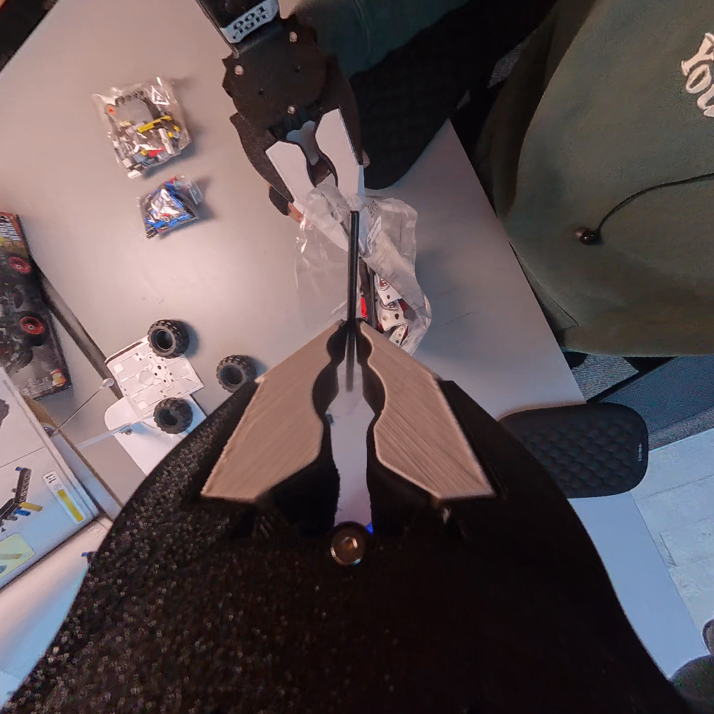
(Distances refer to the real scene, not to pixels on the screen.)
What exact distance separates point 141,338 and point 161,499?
48.8cm

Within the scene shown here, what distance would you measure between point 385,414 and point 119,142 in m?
0.483

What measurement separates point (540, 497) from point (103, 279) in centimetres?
57.3

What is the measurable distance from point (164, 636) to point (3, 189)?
2.200ft

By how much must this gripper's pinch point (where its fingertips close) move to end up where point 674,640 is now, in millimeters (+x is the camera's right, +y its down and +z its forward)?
(474, 437, 295)

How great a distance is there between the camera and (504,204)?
12.98 inches

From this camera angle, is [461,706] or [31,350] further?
[31,350]

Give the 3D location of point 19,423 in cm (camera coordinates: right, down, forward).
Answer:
(-33.5, 6.6, 29.8)

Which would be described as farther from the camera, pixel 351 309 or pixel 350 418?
pixel 350 418

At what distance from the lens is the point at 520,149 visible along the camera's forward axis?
31.1 centimetres

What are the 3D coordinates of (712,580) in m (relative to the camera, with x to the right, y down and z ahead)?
(1.356, 0.852, 1.143)

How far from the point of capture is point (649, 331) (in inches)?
11.30

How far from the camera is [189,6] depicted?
1.114 feet

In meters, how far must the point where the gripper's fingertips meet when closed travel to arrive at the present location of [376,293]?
0.170

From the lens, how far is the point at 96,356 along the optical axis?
0.473 m

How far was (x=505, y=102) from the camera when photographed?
0.317 meters

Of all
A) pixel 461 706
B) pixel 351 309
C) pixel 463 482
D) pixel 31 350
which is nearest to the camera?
pixel 461 706

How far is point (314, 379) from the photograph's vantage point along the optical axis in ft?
0.320

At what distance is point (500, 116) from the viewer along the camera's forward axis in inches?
12.65

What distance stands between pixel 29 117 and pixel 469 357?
66.1 centimetres

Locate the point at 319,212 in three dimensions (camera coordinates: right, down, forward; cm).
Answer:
(-2.8, -10.7, 22.2)

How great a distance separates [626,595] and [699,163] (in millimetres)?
563

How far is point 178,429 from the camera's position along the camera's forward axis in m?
0.451

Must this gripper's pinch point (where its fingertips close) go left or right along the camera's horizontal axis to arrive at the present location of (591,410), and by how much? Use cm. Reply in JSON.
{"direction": "right", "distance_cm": 29.1}

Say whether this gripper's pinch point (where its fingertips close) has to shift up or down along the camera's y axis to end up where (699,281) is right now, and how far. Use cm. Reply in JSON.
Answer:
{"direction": "up", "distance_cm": 4.3}

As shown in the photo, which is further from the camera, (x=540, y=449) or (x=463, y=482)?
(x=540, y=449)

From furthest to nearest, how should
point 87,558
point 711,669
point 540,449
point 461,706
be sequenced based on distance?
point 540,449 → point 87,558 → point 711,669 → point 461,706
